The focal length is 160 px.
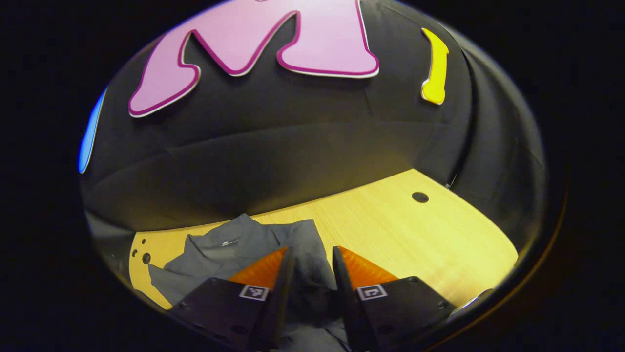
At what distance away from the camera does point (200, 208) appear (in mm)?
268

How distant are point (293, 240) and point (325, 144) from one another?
0.701 ft

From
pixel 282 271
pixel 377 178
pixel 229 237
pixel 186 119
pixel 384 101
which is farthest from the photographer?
pixel 377 178

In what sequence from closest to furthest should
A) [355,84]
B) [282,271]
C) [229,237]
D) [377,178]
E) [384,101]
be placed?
[282,271] → [355,84] → [384,101] → [229,237] → [377,178]

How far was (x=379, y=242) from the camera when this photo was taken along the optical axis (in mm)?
277

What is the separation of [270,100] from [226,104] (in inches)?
2.28

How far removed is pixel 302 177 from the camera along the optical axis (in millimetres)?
309

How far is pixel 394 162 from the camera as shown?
0.407 metres

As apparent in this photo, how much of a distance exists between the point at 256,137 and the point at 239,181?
3.91 inches

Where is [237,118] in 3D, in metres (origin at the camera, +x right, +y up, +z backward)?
(-0.098, 0.091, -0.174)

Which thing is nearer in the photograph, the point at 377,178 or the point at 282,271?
the point at 282,271

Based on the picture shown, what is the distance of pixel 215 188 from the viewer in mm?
247

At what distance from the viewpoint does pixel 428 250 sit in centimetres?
22.9

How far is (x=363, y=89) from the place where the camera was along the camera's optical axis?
0.205 meters

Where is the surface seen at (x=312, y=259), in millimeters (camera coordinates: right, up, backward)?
(0, -160, -244)

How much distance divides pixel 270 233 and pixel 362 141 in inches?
11.47

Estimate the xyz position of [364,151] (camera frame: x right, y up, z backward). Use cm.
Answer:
(11.4, 6.9, -31.9)

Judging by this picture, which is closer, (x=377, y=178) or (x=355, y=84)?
(x=355, y=84)

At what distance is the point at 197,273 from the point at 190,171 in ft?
0.794

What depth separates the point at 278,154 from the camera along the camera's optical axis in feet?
0.810

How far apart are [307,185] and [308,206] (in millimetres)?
80

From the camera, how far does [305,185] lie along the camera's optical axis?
33.0 cm

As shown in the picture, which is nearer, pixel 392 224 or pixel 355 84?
pixel 355 84
